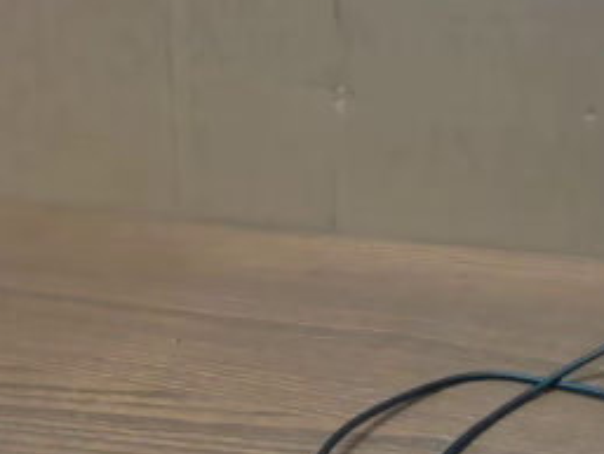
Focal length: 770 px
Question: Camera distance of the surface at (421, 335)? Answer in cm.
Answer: 50.9 cm

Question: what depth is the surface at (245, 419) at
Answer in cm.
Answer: 42.8 cm

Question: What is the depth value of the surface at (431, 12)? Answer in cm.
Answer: 58.5 cm

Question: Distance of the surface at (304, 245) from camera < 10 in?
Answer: no

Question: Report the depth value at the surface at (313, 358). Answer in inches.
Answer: 19.1 in

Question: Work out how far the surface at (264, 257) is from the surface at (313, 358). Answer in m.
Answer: 0.159 m

